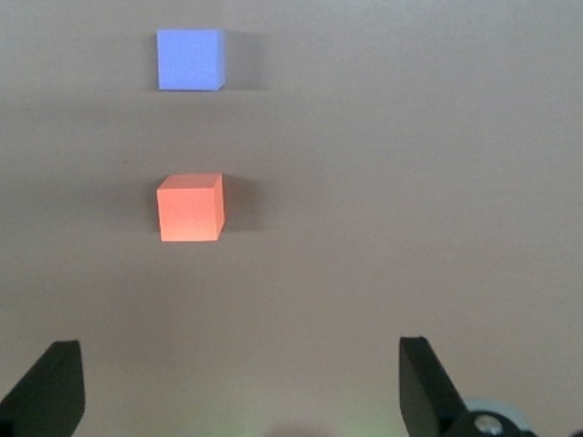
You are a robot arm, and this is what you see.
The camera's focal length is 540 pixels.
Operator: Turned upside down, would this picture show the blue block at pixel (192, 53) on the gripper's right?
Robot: yes
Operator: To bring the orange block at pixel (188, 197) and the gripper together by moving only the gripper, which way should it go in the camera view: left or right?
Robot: left
